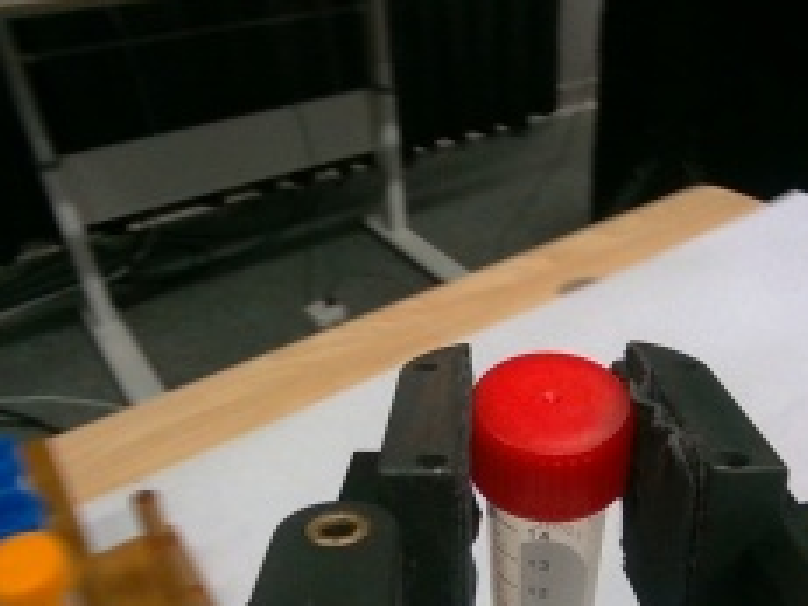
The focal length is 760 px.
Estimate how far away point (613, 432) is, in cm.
8.5
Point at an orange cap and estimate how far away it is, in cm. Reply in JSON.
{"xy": [26, 562], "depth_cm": 19.9}
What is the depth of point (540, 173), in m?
2.361
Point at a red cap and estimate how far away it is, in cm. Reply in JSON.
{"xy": [550, 404], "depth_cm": 8.9}
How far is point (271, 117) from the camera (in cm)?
170.3
